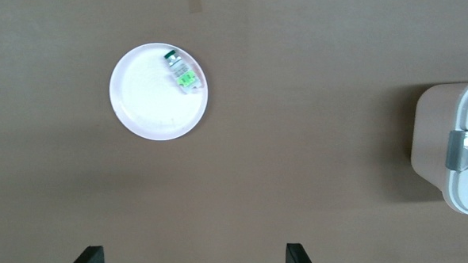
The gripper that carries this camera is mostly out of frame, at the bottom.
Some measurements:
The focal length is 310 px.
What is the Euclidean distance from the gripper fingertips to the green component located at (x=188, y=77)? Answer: 43.9 centimeters
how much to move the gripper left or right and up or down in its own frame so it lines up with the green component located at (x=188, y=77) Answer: 4.3 centimeters left / 13.4 centimeters up
